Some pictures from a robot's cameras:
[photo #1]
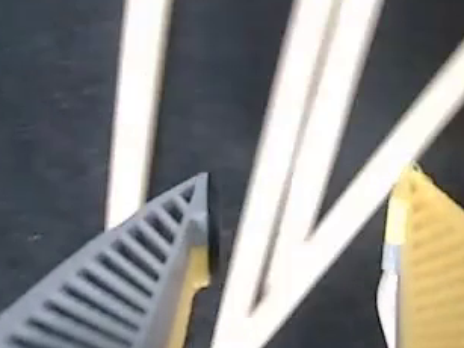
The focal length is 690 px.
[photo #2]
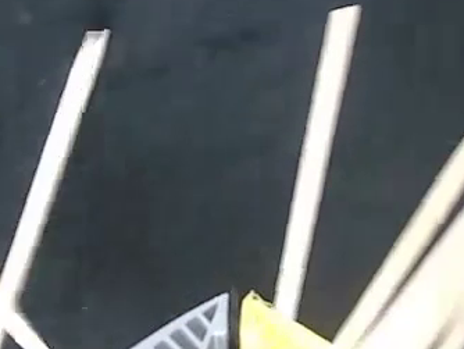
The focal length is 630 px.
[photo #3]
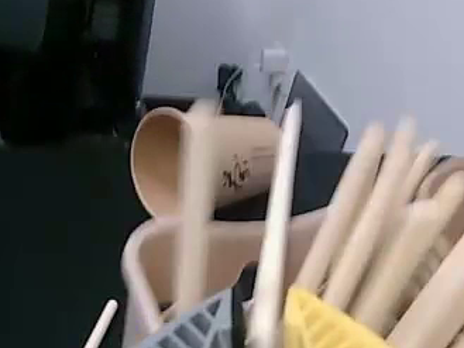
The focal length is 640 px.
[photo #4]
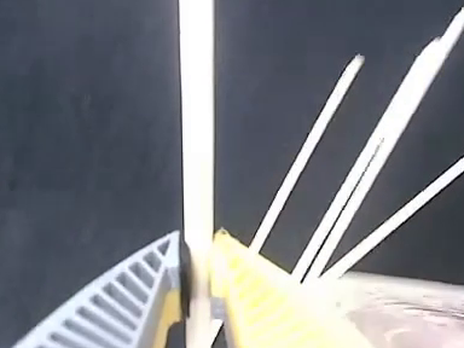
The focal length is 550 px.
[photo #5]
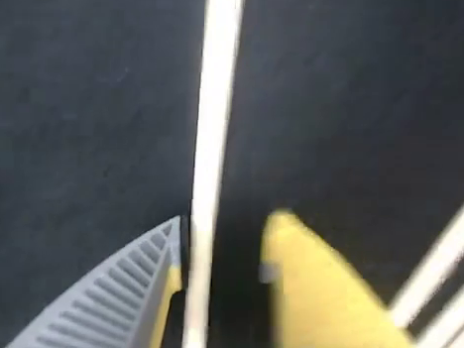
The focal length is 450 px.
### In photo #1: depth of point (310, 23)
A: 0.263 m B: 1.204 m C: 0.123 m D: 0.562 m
C: 0.123 m

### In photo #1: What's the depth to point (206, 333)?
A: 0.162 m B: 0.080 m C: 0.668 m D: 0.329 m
A: 0.162 m

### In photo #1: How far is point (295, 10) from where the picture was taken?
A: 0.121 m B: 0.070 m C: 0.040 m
A: 0.121 m

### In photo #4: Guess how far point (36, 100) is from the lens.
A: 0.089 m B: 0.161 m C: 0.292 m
C: 0.292 m

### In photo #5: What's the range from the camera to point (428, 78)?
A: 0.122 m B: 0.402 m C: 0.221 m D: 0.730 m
A: 0.122 m

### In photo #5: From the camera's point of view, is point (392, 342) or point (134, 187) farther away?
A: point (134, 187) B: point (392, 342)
A: point (134, 187)

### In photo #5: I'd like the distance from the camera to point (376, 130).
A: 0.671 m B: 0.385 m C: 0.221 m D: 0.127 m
D: 0.127 m

